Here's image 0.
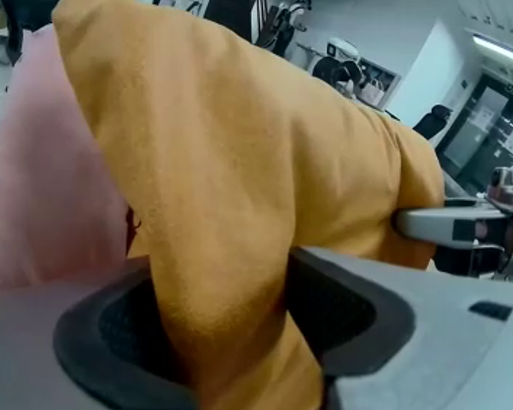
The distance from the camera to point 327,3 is three hundred twenty-four centimetres.
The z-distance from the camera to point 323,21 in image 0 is three hundred forty-three centimetres.
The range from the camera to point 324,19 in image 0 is three hundred forty centimetres.
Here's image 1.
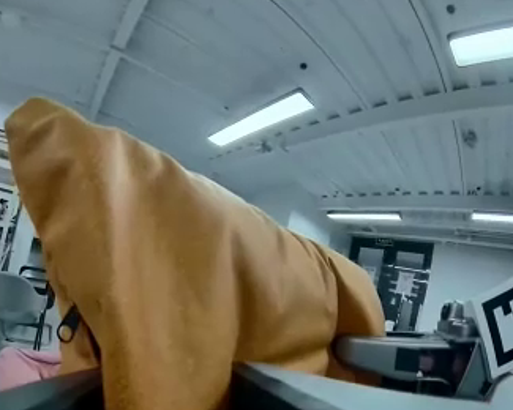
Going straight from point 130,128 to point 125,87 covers eighty-six centimetres.
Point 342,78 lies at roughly two hundred centimetres from the camera.
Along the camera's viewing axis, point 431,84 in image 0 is two hundred seventy-two centimetres out.
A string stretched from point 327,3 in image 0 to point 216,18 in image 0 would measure two hundred fifty-three centimetres.
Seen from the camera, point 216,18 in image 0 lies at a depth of three hundred seventy-two centimetres.
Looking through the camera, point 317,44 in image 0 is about three hundred sixty-seven centimetres away.
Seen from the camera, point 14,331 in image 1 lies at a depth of one hundred twenty centimetres.
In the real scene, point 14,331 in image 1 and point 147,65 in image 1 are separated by two hundred seventy-five centimetres, point to point.
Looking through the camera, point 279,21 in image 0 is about three hundred fifteen centimetres away.
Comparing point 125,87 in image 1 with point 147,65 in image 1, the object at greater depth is point 125,87 in image 1.
